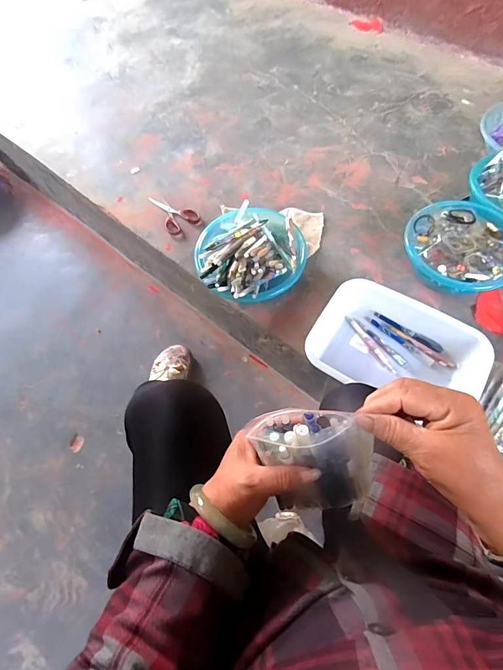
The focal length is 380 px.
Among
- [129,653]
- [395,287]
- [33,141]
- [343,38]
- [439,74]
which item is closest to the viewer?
[129,653]

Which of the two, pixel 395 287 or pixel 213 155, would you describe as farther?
pixel 213 155

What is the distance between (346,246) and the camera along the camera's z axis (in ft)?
2.835

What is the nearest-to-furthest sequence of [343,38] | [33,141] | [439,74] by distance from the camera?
[33,141] → [439,74] → [343,38]

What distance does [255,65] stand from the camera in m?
1.227

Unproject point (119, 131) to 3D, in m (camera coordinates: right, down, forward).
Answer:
(-0.383, -0.593, 1.094)

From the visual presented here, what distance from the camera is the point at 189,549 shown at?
1.018ft

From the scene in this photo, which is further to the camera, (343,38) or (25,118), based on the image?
(343,38)

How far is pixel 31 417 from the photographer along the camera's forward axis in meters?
0.874

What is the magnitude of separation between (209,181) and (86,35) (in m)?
0.918

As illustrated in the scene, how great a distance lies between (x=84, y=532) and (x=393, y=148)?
1.198 m

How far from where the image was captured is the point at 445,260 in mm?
757

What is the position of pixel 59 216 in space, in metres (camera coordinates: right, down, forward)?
(-0.595, -0.367, 1.170)

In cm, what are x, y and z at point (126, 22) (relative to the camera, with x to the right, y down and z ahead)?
(-45.5, -114.1, 137.4)

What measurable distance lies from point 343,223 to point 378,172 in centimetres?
20.7

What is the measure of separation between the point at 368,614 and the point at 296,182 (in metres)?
0.916

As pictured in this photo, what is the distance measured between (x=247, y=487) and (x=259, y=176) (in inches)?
33.74

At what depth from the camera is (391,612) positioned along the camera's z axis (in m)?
0.269

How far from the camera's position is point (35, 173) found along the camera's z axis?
1122 millimetres

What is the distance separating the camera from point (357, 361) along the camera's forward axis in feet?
2.377

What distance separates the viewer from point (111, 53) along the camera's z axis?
129.6 cm

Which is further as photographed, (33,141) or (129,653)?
(33,141)

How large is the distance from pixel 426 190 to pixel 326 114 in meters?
0.388
